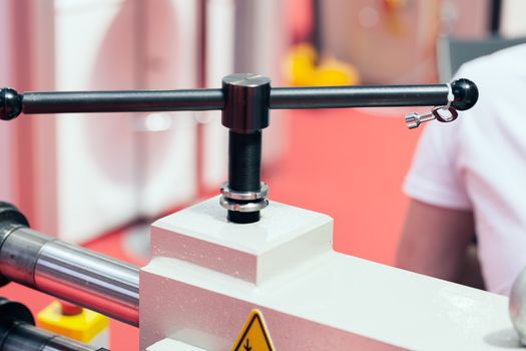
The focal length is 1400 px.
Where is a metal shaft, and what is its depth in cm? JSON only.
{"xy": [123, 101], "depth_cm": 101.4}
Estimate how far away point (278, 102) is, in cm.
103.0
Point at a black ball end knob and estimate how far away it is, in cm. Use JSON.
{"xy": [464, 94], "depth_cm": 102.7}
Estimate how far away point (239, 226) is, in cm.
105.7
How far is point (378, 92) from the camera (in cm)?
102.6
